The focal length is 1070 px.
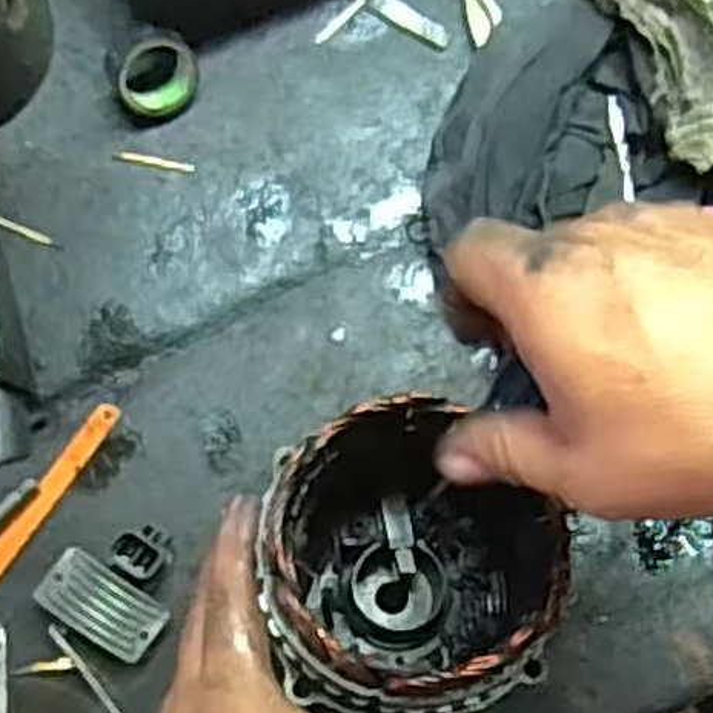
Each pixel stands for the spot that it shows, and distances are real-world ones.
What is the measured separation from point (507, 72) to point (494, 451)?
0.875 ft

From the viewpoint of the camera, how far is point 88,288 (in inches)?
23.51

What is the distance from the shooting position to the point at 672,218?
0.307m

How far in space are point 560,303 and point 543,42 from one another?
0.926 ft

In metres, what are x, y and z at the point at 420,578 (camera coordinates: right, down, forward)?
(0.031, 0.108, 0.518)

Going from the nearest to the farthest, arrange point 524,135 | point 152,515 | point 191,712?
point 191,712, point 524,135, point 152,515

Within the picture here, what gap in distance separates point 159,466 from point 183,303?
0.087m

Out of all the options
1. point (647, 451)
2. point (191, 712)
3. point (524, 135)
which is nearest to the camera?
point (647, 451)

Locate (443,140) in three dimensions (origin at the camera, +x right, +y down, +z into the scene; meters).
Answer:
(0.047, -0.110, 0.571)

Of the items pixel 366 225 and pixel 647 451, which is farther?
pixel 366 225

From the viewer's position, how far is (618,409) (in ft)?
0.928

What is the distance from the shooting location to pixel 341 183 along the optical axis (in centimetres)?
59.6

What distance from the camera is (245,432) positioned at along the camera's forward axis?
1.908ft

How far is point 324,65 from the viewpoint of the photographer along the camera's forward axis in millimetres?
615

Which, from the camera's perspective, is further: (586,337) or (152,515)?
(152,515)

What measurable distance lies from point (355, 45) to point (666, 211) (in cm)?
33.9

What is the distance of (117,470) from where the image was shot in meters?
0.577

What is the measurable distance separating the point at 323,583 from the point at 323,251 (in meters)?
0.178

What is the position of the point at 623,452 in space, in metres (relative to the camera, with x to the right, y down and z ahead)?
(0.073, 0.026, 0.286)

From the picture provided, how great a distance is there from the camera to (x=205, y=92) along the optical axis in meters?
0.614

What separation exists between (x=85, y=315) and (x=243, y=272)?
0.084 metres

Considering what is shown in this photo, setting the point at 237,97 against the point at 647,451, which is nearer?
the point at 647,451

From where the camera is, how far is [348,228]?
0.590m
